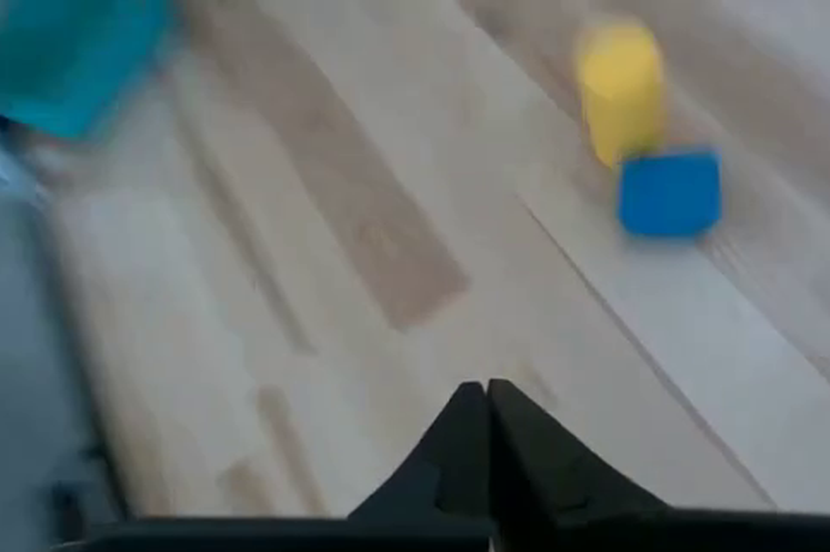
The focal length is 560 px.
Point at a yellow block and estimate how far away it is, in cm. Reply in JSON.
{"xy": [619, 60], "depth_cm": 20.7}
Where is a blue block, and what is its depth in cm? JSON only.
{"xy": [669, 186], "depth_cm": 22.7}
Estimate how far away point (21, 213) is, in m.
0.443
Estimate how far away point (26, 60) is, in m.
0.435
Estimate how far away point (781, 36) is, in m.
0.245
